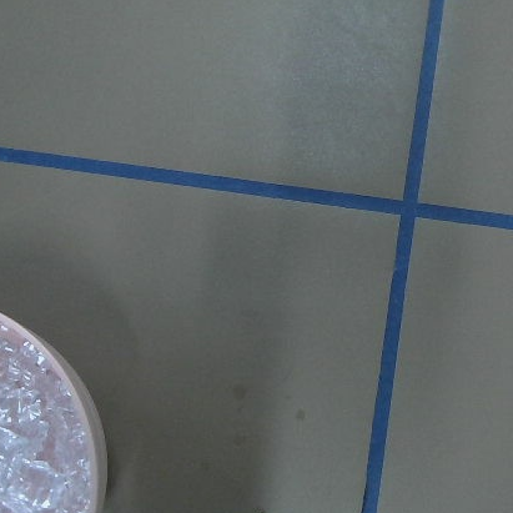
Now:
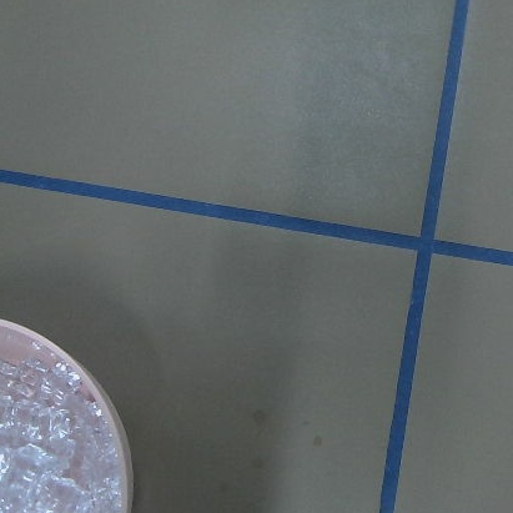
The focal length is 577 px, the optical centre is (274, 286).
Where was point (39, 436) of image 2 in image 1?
[8, 418]
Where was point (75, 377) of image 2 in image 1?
[44, 357]
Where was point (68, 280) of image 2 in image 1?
[35, 256]
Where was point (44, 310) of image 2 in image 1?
[12, 288]
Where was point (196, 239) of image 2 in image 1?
[169, 209]
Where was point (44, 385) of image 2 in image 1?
[11, 366]
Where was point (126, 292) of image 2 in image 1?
[97, 267]
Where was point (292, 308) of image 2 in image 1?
[271, 279]
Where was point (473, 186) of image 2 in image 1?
[458, 145]
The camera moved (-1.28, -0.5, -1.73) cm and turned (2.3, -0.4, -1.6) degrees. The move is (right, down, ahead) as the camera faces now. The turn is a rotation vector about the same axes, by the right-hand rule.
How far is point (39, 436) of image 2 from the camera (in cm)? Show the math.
Same point in image 1: (8, 418)
Lens distortion: small
With the camera's turn undone = (8, 418) rotated by (-2.3, 0.4, 1.6) degrees = (6, 435)
Shift in x = 6 − 39 = -33 px
Pixels from centre = 6 − 274 = -268 px
Depth = (focal length × move right − pixels from centre × move ahead) ÷ shift = (577 × (-1.28) − (-268) × (-1.73)) ÷ (-33) = (-738.56 − 463.64) ÷ (-33) = -1202.2 ÷ (-33) = 36.4 cm
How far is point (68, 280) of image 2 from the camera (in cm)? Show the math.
Same point in image 1: (35, 256)
Lens distortion: small
With the camera's turn undone = (35, 256) rotated by (-2.3, 0.4, 1.6) degrees = (41, 273)
Shift in x = 41 − 68 = -27 px
Pixels from centre = 41 − 274 = -233 px
Depth = (focal length × move right − pixels from centre × move ahead) ÷ shift = (577 × (-1.28) − (-233) × (-1.73)) ÷ (-27) = (-738.56 − 403.09) ÷ (-27) = -1141.65 ÷ (-27) = 42.3 cm
